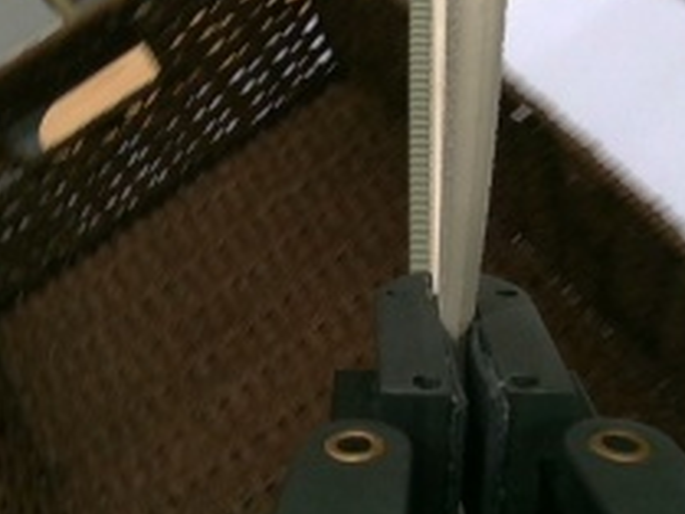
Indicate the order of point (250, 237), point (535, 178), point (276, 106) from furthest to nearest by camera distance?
point (276, 106)
point (250, 237)
point (535, 178)

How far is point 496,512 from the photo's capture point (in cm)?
8.0

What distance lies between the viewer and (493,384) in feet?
0.266

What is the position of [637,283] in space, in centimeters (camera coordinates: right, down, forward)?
(10.2, 0.9, 24.1)

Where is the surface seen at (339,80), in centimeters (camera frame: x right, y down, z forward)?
(-0.2, -10.3, 42.0)

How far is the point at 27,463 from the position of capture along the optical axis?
339 mm

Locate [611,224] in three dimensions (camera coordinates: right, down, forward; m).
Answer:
(0.089, -0.011, 0.231)

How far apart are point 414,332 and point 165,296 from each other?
0.307 meters

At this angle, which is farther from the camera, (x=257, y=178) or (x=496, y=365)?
(x=257, y=178)

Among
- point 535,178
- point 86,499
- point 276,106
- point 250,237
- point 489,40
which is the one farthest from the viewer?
point 276,106

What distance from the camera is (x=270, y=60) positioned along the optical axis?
39.3 cm

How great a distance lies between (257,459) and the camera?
0.323m

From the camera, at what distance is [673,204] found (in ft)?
1.096

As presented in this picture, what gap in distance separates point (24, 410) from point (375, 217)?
0.207m

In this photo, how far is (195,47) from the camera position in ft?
1.195

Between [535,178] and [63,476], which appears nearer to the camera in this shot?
[535,178]

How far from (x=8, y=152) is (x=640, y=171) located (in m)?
0.308

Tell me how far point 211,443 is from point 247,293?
79mm

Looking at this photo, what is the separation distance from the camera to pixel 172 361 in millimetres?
361

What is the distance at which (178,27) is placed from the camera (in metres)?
0.352

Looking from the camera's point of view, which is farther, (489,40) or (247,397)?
(247,397)
